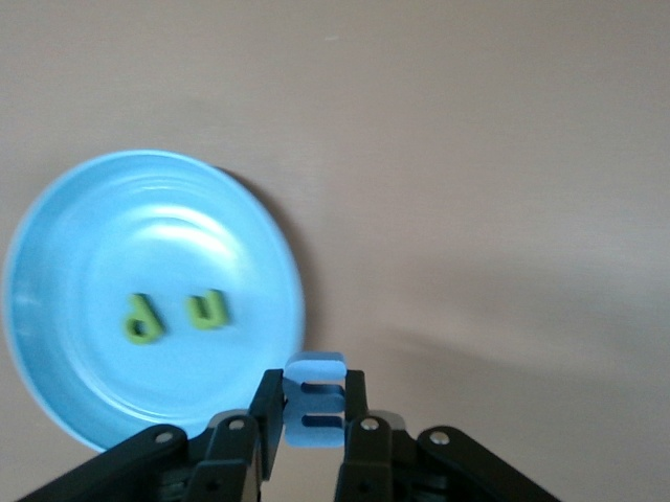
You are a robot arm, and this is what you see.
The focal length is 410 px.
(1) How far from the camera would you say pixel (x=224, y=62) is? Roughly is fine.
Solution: 26cm
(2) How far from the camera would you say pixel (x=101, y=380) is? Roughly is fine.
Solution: 28cm
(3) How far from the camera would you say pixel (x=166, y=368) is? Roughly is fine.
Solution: 27cm
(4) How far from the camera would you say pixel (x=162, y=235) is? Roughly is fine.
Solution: 27cm
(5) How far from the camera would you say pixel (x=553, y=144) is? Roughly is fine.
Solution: 24cm
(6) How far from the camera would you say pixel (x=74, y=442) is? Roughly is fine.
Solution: 29cm
